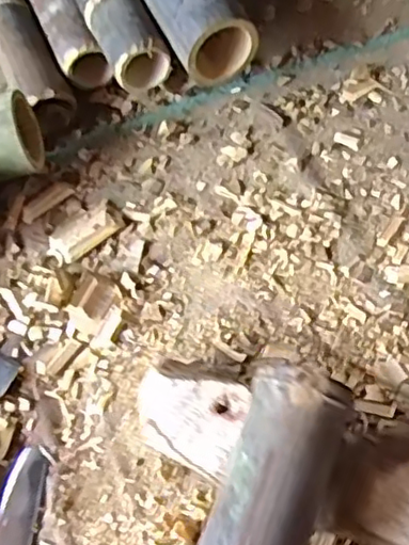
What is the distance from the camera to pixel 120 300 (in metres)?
0.63

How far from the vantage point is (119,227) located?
666mm

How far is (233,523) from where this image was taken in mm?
416

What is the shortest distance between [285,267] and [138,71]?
0.765 ft

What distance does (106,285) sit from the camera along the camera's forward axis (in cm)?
63.4

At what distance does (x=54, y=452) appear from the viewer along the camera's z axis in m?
0.58

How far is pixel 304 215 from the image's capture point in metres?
0.65

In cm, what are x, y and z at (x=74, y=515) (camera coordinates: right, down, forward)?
(-10.8, 20.4, 56.0)

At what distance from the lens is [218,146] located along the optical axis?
2.280ft

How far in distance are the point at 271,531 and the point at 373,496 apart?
10.4 centimetres

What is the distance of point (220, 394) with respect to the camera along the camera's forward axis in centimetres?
52.9

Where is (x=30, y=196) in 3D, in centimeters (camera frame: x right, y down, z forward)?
(-17.2, -7.4, 69.9)

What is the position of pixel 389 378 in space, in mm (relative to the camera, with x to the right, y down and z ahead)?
(162, 93, 572)

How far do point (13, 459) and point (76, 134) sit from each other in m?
0.34

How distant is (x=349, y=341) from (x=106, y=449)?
23.4 centimetres

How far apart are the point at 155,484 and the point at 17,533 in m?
0.12

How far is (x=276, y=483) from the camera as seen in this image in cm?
41.9
